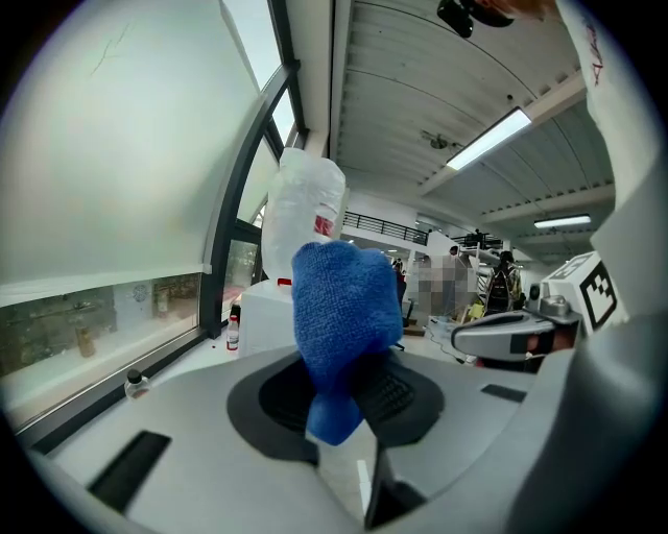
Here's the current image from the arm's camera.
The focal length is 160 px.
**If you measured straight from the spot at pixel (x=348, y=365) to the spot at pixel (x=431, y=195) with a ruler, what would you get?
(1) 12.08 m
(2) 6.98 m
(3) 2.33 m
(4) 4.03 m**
4

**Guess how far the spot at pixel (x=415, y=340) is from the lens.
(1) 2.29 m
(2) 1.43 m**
1

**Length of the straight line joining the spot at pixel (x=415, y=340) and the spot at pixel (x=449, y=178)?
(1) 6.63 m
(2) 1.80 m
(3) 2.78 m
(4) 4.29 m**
3

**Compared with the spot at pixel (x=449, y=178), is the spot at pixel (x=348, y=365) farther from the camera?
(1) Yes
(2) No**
2

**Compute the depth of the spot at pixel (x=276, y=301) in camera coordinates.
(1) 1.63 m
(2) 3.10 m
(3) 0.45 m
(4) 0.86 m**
3

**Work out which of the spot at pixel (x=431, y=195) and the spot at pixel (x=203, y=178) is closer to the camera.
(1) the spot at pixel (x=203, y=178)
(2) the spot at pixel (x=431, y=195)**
1

